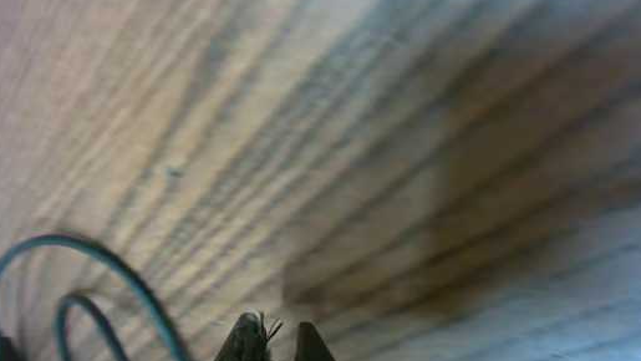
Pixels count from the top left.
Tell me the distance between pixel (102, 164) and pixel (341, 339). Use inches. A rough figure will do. 4
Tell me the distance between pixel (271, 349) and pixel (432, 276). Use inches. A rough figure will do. 2
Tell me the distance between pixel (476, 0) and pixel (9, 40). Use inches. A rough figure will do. 6
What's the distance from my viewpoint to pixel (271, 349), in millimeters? 121
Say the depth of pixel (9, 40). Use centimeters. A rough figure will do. 14
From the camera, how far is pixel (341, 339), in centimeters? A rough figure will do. 11
